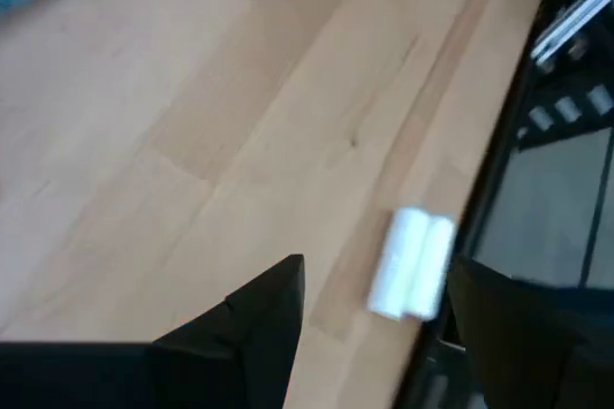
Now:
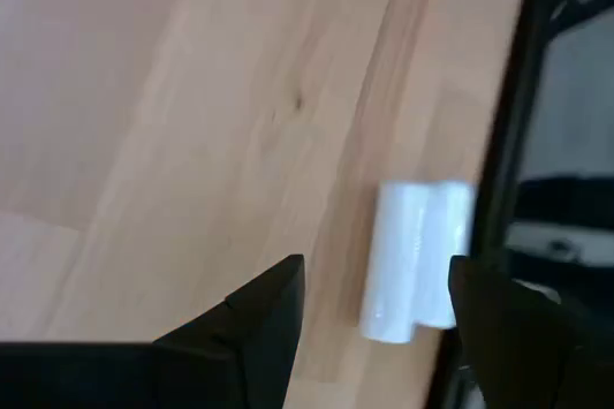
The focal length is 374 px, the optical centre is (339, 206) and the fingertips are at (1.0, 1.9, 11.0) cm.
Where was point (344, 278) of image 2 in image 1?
[361, 268]
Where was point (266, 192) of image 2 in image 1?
[324, 194]
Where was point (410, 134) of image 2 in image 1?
[418, 181]
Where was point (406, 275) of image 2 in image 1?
[403, 273]
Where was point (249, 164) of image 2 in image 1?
[317, 173]
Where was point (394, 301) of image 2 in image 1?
[393, 289]
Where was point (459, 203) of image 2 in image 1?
[445, 233]
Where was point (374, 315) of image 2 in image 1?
[378, 296]
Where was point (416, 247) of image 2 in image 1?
[414, 254]
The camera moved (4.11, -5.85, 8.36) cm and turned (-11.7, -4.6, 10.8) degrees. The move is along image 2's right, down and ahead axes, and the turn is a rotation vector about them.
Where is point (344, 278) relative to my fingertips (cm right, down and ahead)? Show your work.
Match in image 1: (361, 268)
Lens distortion: small
With the camera's turn undone = (361, 268) rotated by (11.7, 4.6, -10.8) degrees = (395, 184)
Shift in y = 184 - 278 = -94 px
Pixels from centre = 184 - 206 = -22 px
Depth = (focal length · move down - pixels from centre · move ahead) / shift = (374 · (-5.85) - (-22) · 8.36) / (-94) = (-2187.9 - (-183.92)) / (-94) = -2003.98 / (-94) = 21.3 cm
Right of the camera = (x - centre x) · depth / focal length = (344 - 339) · 21.3 / 374 = 0.3 cm
Down from the camera = (y - centre y) · depth / focal length = (278 - 206) · 21.3 / 374 = 4.1 cm
Offset = (right, down, depth) - fingertips = (0.3, 4.1, 21.3) - (1.0, 1.9, 11.0) = (-0.7, 2.2, 10.3) cm
Between the fingers? no
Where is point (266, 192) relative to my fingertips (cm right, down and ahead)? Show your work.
Match in image 1: (324, 194)
Lens distortion: small
With the camera's turn undone = (324, 194) rotated by (11.7, 4.6, -10.8) degrees = (345, 117)
Shift in x = 345 - 266 = 79 px
Pixels from centre = 345 - 339 = 6 px
Depth = (focal length · move right - pixels from centre · move ahead) / shift = (374 · 4.11 - 6 · 8.36) / 79 = (1537.14 - 50.16) / 79 = 1486.98 / 79 = 18.8 cm
Right of the camera = (x - centre x) · depth / focal length = (266 - 339) · 18.8 / 374 = -3.7 cm
Down from the camera = (y - centre y) · depth / focal length = (192 - 206) · 18.8 / 374 = -0.7 cm
Offset = (right, down, depth) - fingertips = (-3.7, -0.7, 18.8) - (1.0, 1.9, 11.0) = (-4.7, -2.6, 7.8) cm
Between the fingers? no
